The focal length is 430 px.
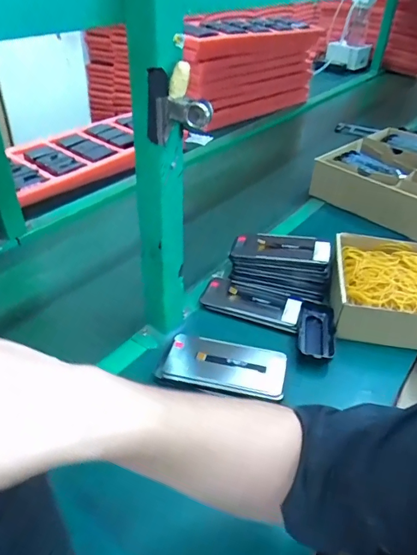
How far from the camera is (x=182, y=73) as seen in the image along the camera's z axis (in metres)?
0.423

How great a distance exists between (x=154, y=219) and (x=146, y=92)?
0.490 feet

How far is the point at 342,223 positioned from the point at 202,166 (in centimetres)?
53.6

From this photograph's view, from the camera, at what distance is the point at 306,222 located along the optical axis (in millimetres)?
1034

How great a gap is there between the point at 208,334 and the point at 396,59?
2.122 meters

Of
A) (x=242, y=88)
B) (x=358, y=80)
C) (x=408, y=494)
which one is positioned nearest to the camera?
(x=408, y=494)

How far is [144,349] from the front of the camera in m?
0.623

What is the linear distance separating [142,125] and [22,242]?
48.2cm

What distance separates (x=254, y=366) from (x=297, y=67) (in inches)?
50.14

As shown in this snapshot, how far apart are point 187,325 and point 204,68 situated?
0.842 m

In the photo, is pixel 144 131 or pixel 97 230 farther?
pixel 97 230

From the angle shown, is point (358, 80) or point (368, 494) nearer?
point (368, 494)

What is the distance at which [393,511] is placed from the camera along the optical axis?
27.9 cm

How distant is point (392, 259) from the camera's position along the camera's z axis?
0.722 meters

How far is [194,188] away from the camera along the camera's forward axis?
144.3cm

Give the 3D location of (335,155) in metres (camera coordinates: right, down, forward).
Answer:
(0.306, -0.295, 1.044)

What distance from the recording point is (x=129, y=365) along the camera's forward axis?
0.615 m

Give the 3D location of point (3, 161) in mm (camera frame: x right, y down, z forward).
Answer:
(-360, -204, 760)

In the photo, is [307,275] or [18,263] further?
[18,263]

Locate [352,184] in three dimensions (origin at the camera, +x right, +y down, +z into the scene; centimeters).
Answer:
(31.2, -20.3, 94.1)

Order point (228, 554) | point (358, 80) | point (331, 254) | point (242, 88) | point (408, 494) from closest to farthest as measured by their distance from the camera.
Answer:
point (408, 494), point (228, 554), point (331, 254), point (242, 88), point (358, 80)

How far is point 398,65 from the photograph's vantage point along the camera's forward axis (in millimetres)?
2282

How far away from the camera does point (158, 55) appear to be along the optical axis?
1.349 ft
